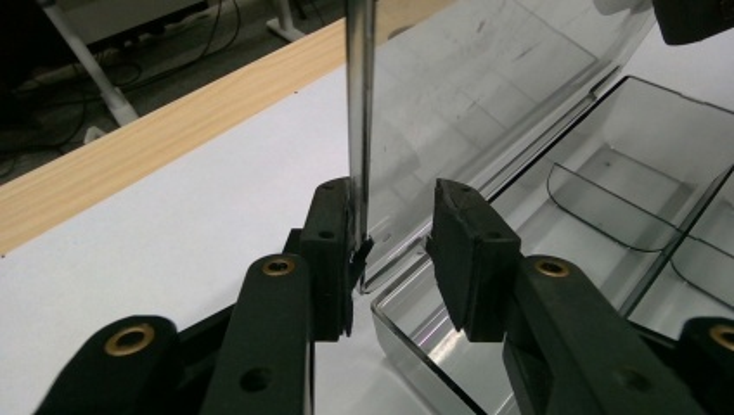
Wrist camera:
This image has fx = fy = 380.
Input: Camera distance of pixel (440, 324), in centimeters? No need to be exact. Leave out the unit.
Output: 16
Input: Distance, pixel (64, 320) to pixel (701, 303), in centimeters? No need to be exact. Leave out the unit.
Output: 29
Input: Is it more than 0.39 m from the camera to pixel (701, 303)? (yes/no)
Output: No.
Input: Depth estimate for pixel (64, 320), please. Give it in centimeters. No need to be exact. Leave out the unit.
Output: 18
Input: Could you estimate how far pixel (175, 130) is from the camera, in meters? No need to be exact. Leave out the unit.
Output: 0.30
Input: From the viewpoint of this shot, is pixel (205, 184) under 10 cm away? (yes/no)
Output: No.
